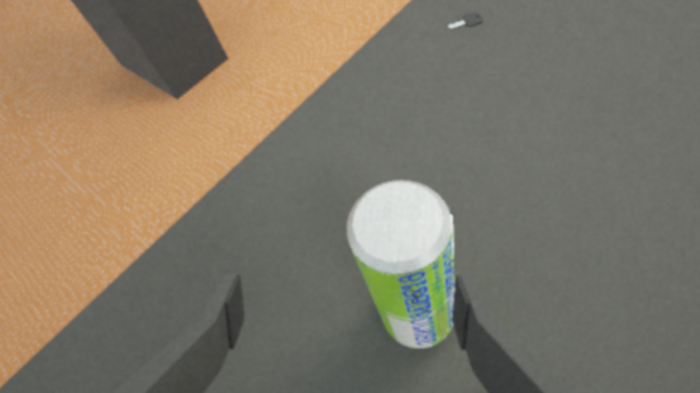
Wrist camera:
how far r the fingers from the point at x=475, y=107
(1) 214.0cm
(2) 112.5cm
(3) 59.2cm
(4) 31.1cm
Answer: (4)
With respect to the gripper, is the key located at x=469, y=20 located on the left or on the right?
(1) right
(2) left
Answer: (1)
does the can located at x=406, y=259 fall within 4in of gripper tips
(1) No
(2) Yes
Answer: (2)
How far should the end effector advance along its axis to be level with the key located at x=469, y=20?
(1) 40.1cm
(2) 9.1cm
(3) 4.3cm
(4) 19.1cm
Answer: (1)
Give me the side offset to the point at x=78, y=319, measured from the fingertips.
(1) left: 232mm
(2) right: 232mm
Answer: (1)
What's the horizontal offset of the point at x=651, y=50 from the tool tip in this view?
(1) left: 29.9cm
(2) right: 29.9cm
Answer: (2)
